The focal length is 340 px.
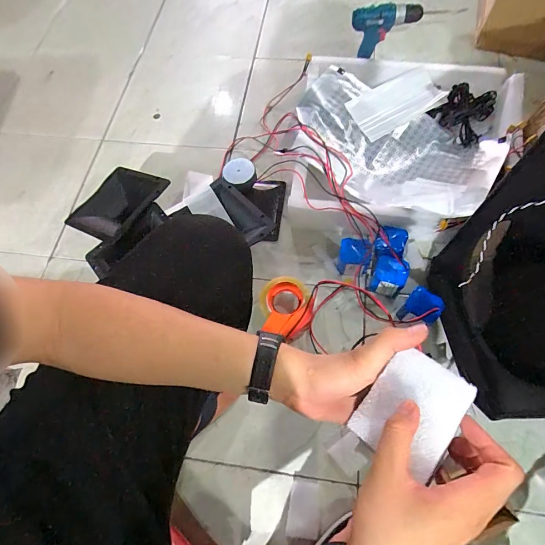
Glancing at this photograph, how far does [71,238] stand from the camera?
2.661 feet

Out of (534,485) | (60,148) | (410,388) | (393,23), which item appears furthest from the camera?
(60,148)

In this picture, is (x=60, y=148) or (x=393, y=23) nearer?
(x=393, y=23)

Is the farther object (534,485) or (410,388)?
(534,485)

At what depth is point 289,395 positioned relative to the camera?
1.004 ft

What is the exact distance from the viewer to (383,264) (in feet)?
2.476

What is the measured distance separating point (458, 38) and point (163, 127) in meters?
0.977

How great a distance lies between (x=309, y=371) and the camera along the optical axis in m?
0.300

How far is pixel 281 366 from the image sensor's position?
30.2cm

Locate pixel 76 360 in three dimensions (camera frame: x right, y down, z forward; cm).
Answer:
(-18.1, 8.1, 32.1)

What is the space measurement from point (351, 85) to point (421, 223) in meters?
0.439

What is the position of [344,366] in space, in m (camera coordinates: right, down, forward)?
(0.061, 0.079, 0.286)

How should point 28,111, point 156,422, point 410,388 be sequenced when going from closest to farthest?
point 410,388, point 156,422, point 28,111

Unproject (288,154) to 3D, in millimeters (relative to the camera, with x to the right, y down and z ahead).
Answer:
(42, -300, 873)

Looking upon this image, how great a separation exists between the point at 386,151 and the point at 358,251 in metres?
0.315

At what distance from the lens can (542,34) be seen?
3.448ft

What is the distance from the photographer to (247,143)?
3.274 feet

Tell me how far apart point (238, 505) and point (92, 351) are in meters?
0.507

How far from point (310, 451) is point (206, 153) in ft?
2.725

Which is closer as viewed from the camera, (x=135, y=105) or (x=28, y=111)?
(x=135, y=105)

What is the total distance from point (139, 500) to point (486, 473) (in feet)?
1.081

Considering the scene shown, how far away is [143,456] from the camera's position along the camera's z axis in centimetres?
37.8

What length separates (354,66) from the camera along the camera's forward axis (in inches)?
37.73
